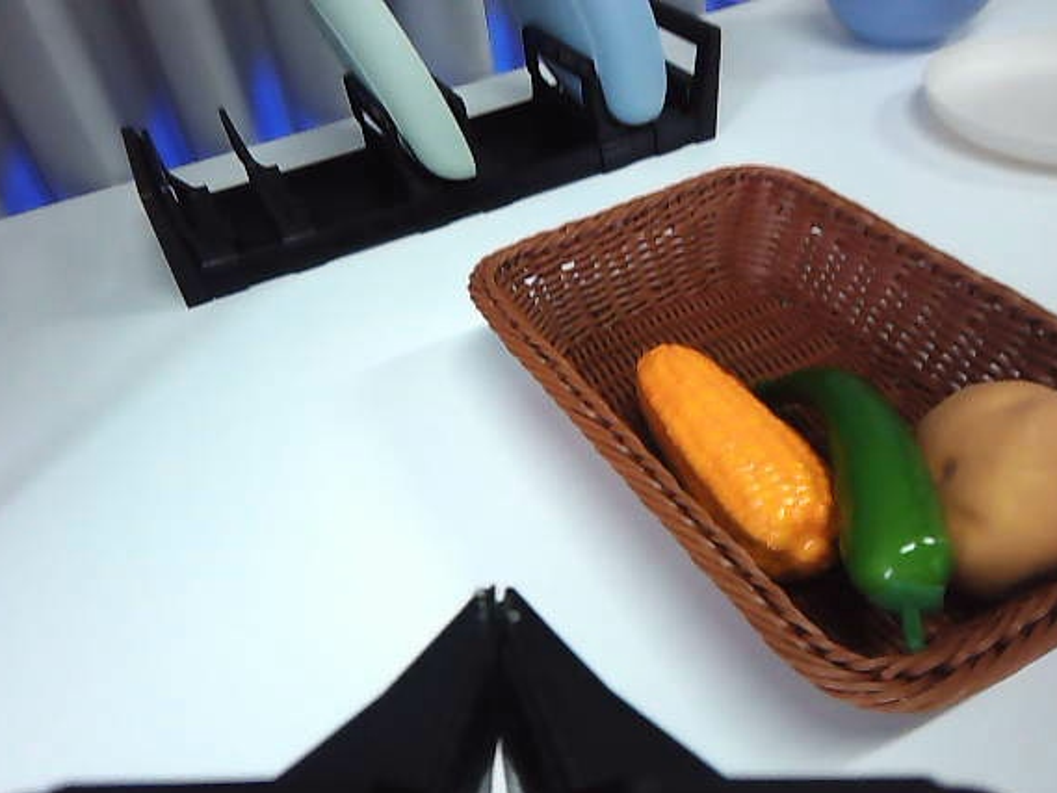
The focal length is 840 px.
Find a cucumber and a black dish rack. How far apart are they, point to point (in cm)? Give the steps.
Cucumber: at (877, 491), depth ≈ 27.8 cm
Black dish rack: at (376, 208), depth ≈ 57.6 cm
Offset across the image ≈ 27.3 cm
Depth offset = 57.6 - 27.8 = 29.8 cm
Straight-line distance = √(offset across the image² + depth offset²) = √(27.3² + 29.8²) = 40.4 cm
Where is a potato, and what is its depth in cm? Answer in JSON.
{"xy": [1007, 483], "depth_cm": 27.1}
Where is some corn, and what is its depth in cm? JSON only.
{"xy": [738, 455], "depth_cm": 31.6}
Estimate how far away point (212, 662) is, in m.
0.352
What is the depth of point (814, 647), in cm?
25.7
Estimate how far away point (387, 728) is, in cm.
8.7
